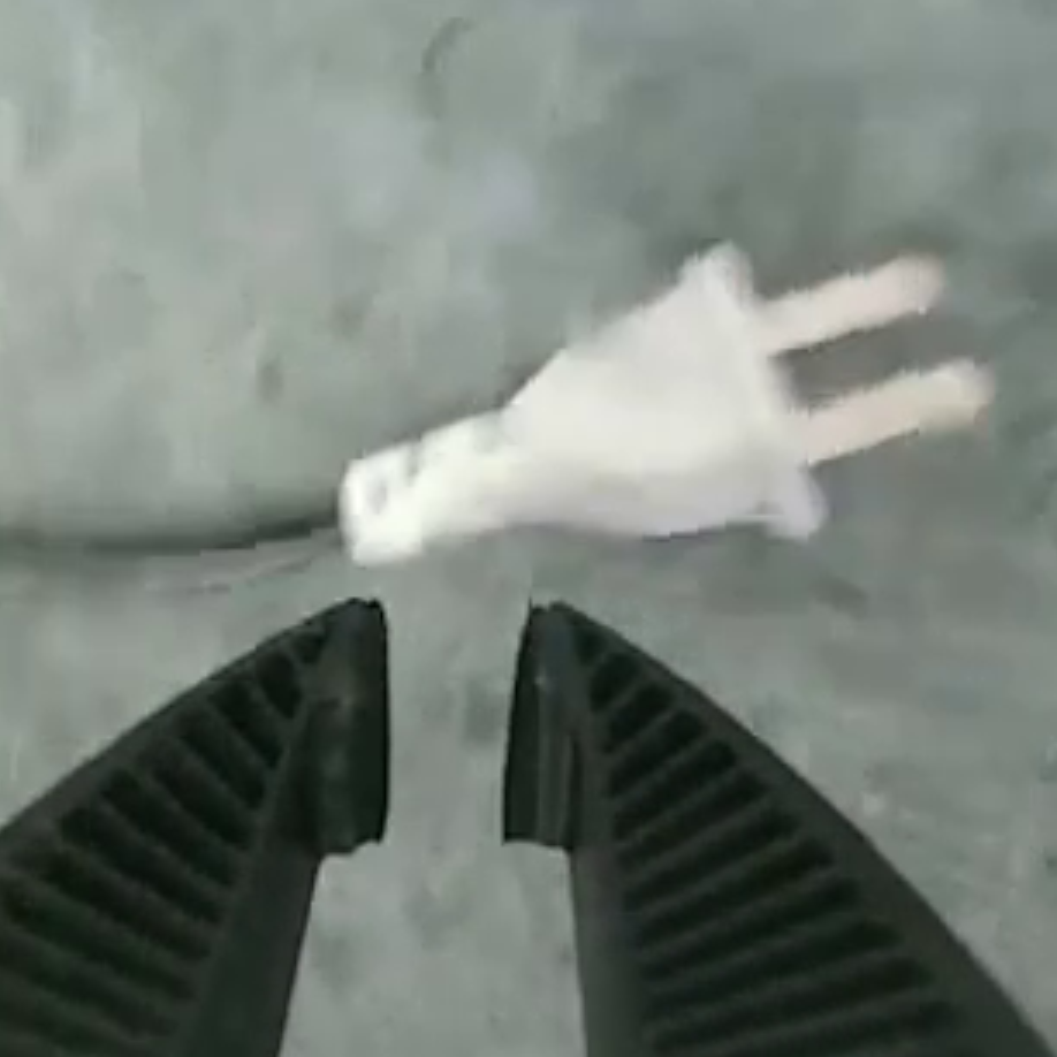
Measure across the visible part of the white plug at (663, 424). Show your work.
Actual size ≈ 2.3 cm
Opposite edges: (656, 299), (670, 533)
Size in the image = √((670 − 656)² + (533 − 299)²) = 234 px
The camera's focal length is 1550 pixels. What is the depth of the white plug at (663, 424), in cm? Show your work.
Depth = focal length × actual size / size in the image = 1550 × 2.3 / 234 = 15.2 cm
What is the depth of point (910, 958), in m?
0.090
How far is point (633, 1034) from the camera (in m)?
0.085
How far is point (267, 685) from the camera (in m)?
0.118
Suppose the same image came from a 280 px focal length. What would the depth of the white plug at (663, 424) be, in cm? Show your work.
Depth = focal length × actual size / size in the image = 280 × 2.3 / 234 = 2.8 cm
